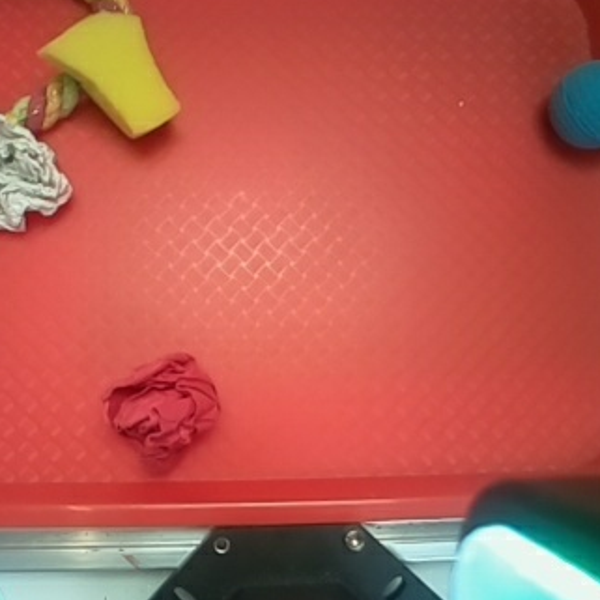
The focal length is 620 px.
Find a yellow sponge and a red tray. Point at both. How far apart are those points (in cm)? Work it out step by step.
Yellow sponge: pixel (116, 77), depth ≈ 27.0 cm
Red tray: pixel (417, 367), depth ≈ 29.4 cm
Offset in the image plane ≈ 19.0 cm
Depth offset = 29.4 − 27.0 = 2.4 cm
Straight-line distance = √(offset in the image plane² + depth offset²) = √(19.0² + 2.4²) = 19.2 cm
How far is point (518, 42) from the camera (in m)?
0.311
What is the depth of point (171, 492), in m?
0.281
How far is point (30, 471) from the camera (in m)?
0.286
